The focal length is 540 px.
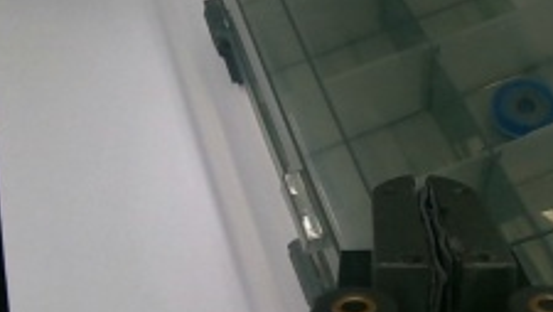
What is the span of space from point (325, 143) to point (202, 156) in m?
0.054

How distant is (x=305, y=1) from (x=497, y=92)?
8.8cm

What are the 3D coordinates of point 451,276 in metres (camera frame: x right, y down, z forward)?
(0.026, 0.018, 0.077)

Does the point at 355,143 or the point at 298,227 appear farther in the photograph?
the point at 355,143

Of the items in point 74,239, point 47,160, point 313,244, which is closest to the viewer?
point 313,244

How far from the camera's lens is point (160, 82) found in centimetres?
26.4

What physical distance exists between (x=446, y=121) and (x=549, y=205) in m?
0.054

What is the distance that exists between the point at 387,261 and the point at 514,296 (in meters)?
0.019

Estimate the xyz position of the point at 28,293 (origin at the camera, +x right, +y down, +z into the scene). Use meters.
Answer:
(-0.096, 0.055, 0.227)

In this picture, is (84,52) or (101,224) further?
(84,52)

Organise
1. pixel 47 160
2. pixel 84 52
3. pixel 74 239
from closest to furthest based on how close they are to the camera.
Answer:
pixel 74 239 → pixel 47 160 → pixel 84 52

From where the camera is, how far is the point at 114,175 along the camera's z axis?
245mm

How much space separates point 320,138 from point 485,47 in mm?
75

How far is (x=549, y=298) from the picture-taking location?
67mm

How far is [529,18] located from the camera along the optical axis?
193 millimetres

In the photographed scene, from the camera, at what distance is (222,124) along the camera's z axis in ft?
0.806

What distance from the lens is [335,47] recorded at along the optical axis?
0.250 metres

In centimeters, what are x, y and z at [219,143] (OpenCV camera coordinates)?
(-2.3, -0.5, 24.1)

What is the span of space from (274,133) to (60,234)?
107 millimetres

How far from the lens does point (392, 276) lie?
0.077 meters

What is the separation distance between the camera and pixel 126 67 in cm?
27.3

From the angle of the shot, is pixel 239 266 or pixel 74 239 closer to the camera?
pixel 239 266

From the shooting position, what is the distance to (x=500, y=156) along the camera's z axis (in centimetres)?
16.5
